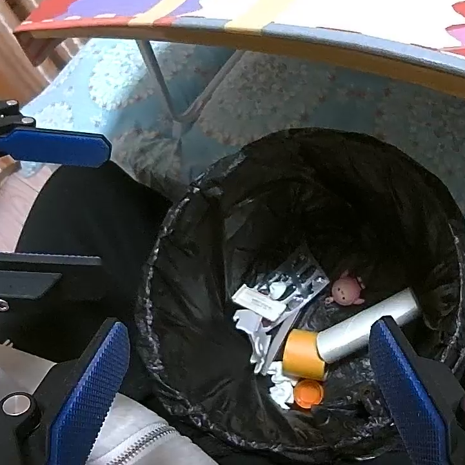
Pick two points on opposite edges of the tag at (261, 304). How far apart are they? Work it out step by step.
Real span: about 5.3 cm
Opposite edges: (235, 292), (281, 314)
Span in pixels = sqrt((281 - 235)^2 + (314 - 292)^2) = 51 px
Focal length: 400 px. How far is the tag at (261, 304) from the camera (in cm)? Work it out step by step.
Distance from the camera = focal length * real span / span in pixels = 400 * 5.3 / 51 = 41.6 cm
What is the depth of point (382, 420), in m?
0.211
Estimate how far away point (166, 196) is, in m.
0.562
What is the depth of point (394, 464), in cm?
21.8
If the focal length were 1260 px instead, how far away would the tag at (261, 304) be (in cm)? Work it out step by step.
Distance from the camera = focal length * real span / span in pixels = 1260 * 5.3 / 51 = 130.9 cm
